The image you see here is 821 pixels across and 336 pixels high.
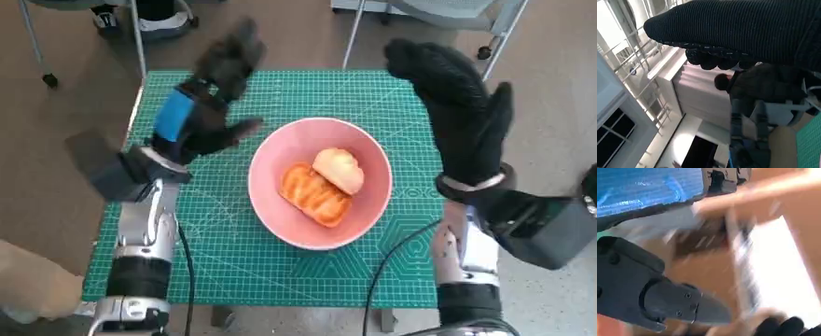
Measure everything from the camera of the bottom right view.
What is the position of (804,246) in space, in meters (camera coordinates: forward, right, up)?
(2.639, 1.057, 0.058)

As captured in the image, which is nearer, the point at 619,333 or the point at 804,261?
the point at 619,333

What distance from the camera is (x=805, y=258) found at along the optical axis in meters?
2.522

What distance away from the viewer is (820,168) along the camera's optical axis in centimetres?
346.8

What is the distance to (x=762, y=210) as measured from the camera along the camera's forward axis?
3214 millimetres

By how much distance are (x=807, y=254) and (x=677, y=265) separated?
4.814ft

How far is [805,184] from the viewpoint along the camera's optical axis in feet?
11.124

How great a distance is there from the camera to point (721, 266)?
2.662 metres

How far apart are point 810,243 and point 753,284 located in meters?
0.835

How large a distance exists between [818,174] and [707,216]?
5.826 feet

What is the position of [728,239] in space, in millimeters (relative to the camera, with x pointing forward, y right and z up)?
(2925, 241, 153)

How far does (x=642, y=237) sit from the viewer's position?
1167 millimetres

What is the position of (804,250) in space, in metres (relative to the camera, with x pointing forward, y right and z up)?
(2.598, 1.040, 0.017)

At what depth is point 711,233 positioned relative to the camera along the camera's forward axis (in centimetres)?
306.5

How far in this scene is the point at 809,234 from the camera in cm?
274.4

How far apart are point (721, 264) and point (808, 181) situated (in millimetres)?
1891

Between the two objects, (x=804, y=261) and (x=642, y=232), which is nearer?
(x=642, y=232)

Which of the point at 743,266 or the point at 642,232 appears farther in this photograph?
the point at 743,266

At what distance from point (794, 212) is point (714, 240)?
3.594ft

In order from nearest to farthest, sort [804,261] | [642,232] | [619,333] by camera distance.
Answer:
[619,333], [642,232], [804,261]

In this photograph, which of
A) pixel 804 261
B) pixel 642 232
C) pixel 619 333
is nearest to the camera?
pixel 619 333

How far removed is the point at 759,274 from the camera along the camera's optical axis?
2.498 metres

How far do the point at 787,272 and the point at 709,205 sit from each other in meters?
1.623
